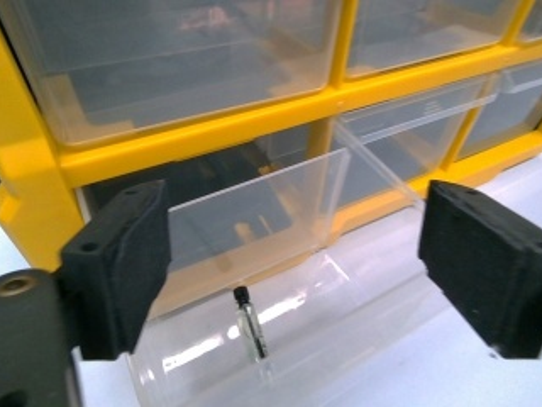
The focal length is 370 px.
1. I want to know how far pixel 486,75 is from the camera. (Unit: millimetres) Answer in a sentence.
In this image, the depth of pixel 486,75 is roughly 215 millimeters.
2. Could you estimate how far pixel 354,85 is from the camera? (Unit: millimetres) Answer in a sentence.
Judging by eye, pixel 354,85 is 173 millimeters from the camera.
3. Need depth of pixel 473,253 from the camera. (Unit: millimetres) Answer in a sentence.
Pixel 473,253 has a depth from the camera of 85 millimeters.
